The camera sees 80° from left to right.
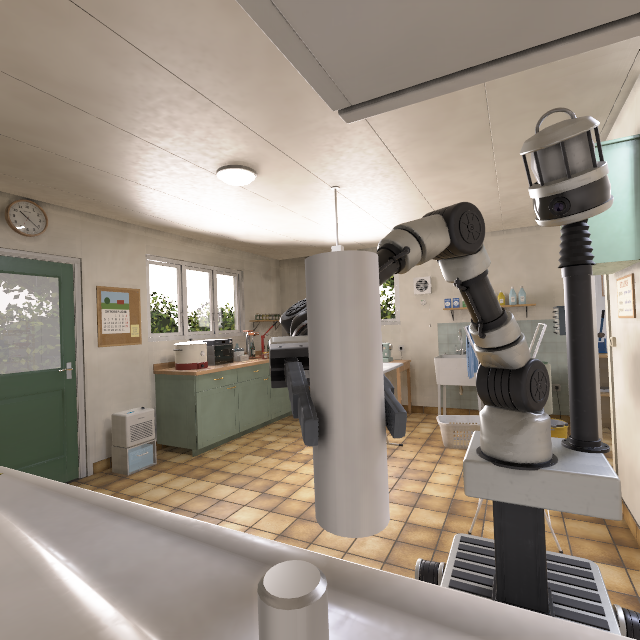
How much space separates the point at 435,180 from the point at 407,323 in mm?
2734

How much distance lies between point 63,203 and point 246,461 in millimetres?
2925

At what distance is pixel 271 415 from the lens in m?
5.126

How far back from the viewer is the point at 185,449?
4.228 metres

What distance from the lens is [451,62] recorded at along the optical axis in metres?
0.246

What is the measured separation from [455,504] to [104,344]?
343.3 cm

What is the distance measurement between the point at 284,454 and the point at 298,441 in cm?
44.4

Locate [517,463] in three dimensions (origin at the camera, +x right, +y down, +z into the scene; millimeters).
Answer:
(399, 290, 762)

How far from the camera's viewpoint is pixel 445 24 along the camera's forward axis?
8.43 inches

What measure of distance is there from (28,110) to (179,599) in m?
2.414

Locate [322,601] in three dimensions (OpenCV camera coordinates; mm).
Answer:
(1, 89, 119)

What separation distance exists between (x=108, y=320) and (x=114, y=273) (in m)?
0.489

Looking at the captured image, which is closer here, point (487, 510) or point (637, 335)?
point (637, 335)

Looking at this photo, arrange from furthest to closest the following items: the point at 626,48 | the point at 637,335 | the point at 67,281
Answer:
1. the point at 67,281
2. the point at 637,335
3. the point at 626,48

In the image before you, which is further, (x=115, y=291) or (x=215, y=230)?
(x=215, y=230)

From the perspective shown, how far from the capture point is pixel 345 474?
0.985 ft

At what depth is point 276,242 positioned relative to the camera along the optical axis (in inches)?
205.44

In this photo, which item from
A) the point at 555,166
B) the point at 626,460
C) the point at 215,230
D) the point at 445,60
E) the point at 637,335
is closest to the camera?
the point at 445,60

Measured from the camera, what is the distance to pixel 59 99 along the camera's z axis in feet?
6.149

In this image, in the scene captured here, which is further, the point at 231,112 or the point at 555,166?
the point at 231,112

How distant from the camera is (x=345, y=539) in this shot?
233.9cm

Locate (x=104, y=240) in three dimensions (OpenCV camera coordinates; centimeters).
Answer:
(-215.4, -79.5, 377.6)

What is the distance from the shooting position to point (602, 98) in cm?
204.1
